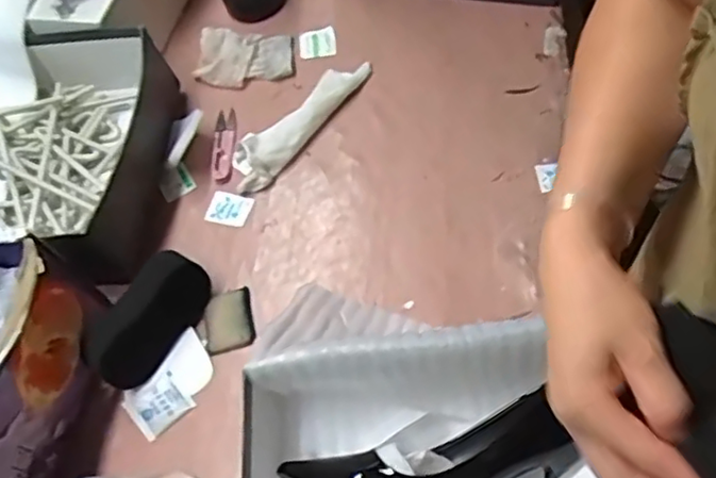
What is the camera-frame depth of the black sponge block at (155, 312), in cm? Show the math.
Edges: (200, 266), (99, 376)
Actual span across the view ≈ 14.0 cm
Span in the image = √((200 - 99)² + (376 - 266)²) = 149 px
Focal length ≈ 670 px
Depth = focal length · actual span / span in the image = 670 · 14.0 / 149 = 63.0 cm
